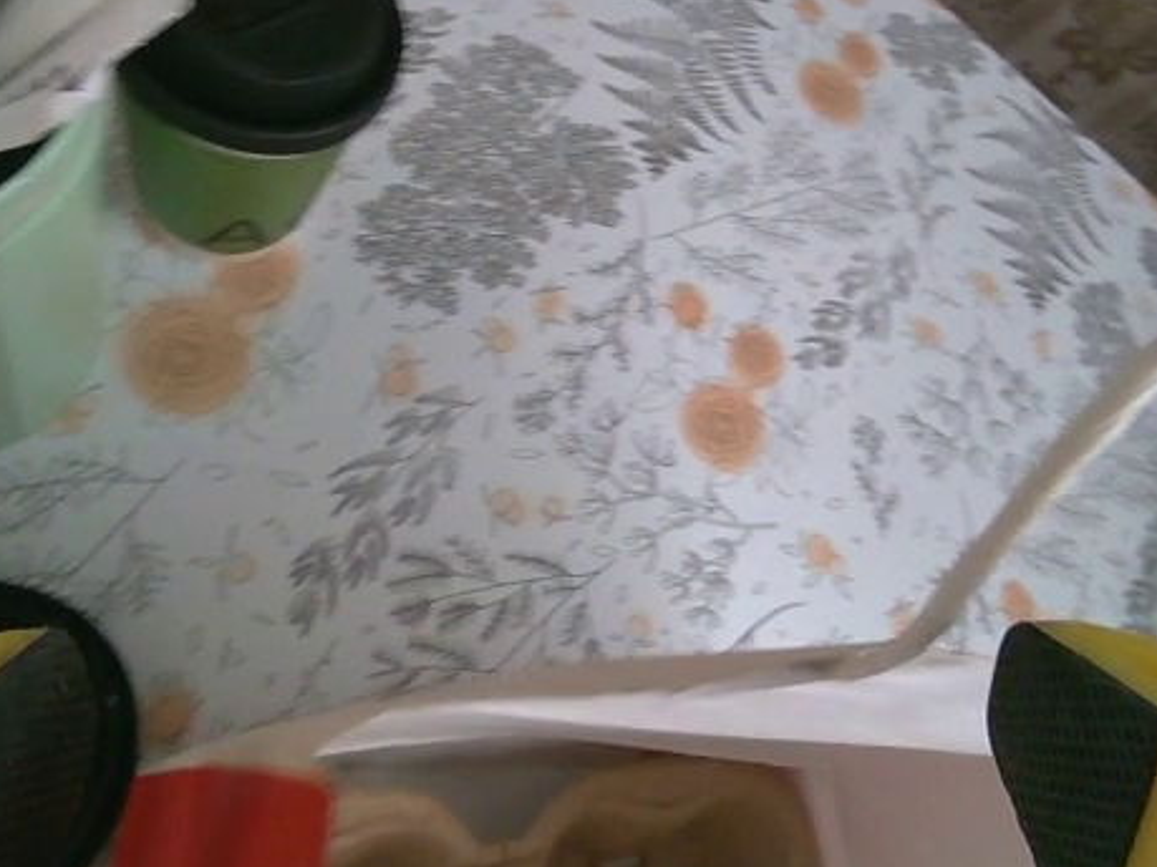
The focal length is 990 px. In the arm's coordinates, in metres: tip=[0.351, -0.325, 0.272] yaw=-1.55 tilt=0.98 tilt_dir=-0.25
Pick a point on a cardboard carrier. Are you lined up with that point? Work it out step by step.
Cardboard carrier: at (563, 855)
Spot straight below the gripper: (245, 775)
Offset right in the image ≈ 0.095 m
Offset up in the image ≈ -0.024 m
Image right, in the arm's axes = (cos(yaw), sin(yaw)) = (cos(-1.55), sin(-1.55)) = (0.021, -1.000)
Image up, in the arm's axes = (-sin(yaw), cos(yaw)) = (1.000, 0.021)
Move = offset right * image right + offset up * image up = 0.095 * (0.021, -1.000) + (-0.024) * (1.000, 0.021) = (-0.022, -0.096) m
Target = tip + move = (0.351, -0.325) + (-0.022, -0.096) = (0.329, -0.421) m
Distance to move = sqrt((-0.022)^2 + (-0.096)^2) = 0.098 m
Lined up (within 0.02 m)? 0.098 >= 0.02, so no
